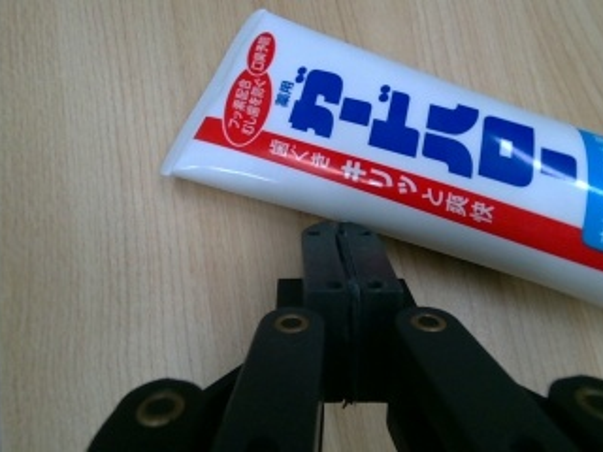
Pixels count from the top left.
the tube at column 432, row 170 / the point at column 80, row 155 distance:
9.7 centimetres
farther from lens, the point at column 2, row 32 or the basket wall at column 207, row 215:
Basket wall not found
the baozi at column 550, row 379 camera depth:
Can't see any baozi
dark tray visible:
0
